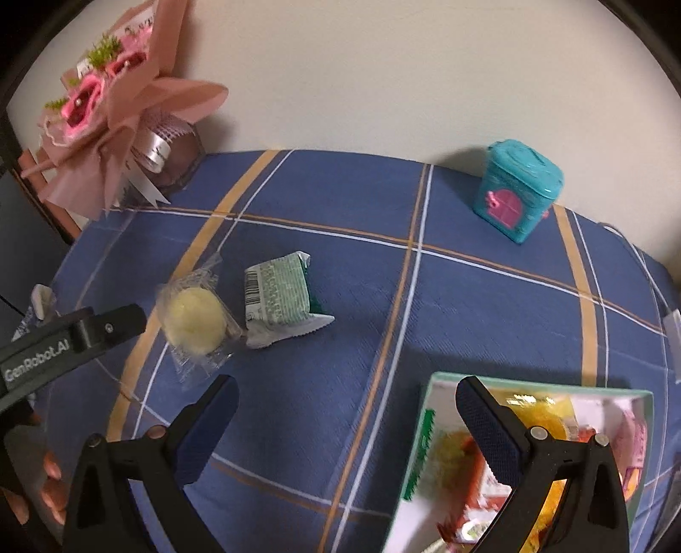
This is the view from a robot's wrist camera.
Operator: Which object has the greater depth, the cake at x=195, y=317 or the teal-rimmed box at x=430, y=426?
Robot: cake
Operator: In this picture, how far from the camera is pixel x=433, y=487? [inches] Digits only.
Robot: 5.4
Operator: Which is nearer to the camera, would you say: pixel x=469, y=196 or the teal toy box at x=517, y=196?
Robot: teal toy box at x=517, y=196
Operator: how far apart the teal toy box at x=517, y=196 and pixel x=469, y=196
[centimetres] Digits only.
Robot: 8.0
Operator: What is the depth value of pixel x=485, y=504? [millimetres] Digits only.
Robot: 96
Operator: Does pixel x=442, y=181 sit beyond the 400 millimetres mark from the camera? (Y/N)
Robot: N
